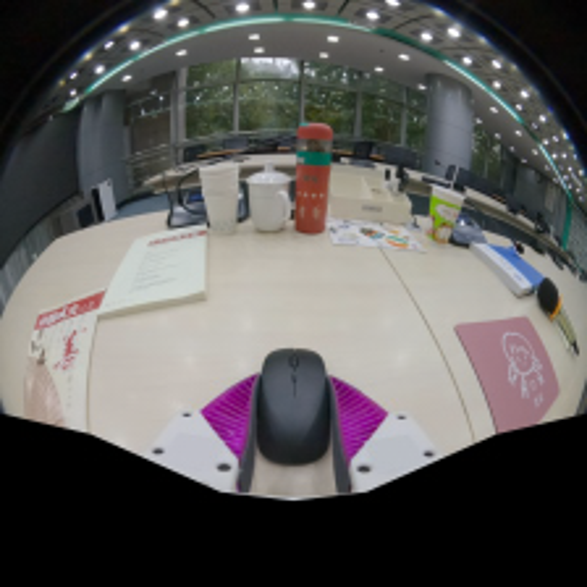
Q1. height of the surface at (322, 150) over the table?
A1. 16.9 cm

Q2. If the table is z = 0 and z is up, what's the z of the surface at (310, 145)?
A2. 17.7 cm

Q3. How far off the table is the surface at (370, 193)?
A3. 6.0 cm

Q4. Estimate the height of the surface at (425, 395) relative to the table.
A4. 0.0 cm

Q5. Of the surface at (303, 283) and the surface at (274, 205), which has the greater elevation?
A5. the surface at (274, 205)

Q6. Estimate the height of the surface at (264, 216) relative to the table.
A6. 3.8 cm

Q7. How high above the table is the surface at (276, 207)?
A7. 5.7 cm

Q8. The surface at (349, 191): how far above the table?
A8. 5.8 cm

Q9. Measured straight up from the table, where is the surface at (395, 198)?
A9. 5.7 cm

